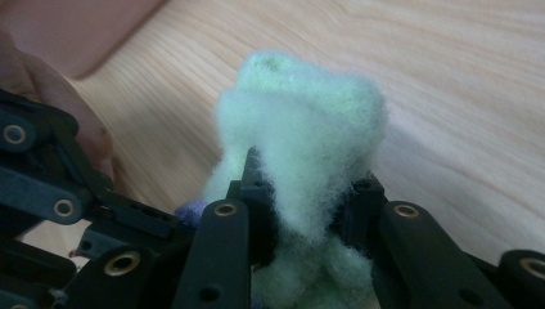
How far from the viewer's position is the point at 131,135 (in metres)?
0.193

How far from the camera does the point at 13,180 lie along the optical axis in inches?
2.64

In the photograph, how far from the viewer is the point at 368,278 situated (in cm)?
7.7

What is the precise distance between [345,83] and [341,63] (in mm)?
85

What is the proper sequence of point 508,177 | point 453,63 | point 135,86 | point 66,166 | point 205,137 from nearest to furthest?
point 66,166, point 508,177, point 453,63, point 205,137, point 135,86

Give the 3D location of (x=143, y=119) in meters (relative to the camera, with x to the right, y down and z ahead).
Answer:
(-0.090, -0.025, 0.196)

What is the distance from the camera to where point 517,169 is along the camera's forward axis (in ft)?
0.354

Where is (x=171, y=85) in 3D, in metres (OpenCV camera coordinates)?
(-0.072, -0.050, 0.200)

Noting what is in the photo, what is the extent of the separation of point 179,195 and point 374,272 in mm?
117

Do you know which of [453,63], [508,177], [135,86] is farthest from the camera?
[135,86]

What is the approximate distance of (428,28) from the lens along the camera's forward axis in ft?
0.481

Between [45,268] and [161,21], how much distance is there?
8.41 inches

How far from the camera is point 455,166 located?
116 millimetres

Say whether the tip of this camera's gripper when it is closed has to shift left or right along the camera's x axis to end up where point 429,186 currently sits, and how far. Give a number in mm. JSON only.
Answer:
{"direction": "right", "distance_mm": 57}

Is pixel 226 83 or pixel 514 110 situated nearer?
pixel 514 110

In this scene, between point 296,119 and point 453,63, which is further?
point 453,63

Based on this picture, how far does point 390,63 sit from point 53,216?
0.154m

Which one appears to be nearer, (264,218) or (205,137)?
(264,218)

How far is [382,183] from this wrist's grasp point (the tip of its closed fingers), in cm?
4.2

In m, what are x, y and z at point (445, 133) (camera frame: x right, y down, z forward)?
(0.077, -0.010, 0.123)

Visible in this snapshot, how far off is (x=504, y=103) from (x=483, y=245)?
0.203 feet

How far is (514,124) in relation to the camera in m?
0.114

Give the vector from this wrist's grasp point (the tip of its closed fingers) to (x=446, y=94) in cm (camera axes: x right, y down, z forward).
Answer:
(7.3, -3.6, 1.7)

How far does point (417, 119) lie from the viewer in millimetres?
129

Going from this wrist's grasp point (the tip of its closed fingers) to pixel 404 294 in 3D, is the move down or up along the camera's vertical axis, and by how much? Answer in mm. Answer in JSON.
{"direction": "down", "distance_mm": 20}

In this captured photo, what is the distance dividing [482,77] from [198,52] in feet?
0.573

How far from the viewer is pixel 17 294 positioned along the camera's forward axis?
8.4 centimetres
